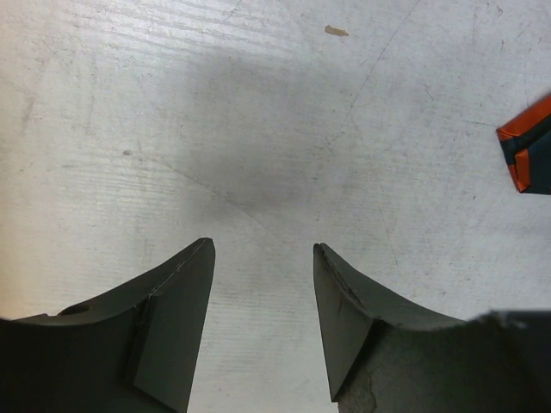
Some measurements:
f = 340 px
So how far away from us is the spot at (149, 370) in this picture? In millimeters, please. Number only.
78
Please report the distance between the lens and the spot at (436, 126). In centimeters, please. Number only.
19.8
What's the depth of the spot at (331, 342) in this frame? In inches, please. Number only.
4.2
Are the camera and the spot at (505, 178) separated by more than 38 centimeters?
No
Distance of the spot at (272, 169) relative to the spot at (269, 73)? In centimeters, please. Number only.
5.0
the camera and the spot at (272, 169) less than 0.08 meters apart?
No
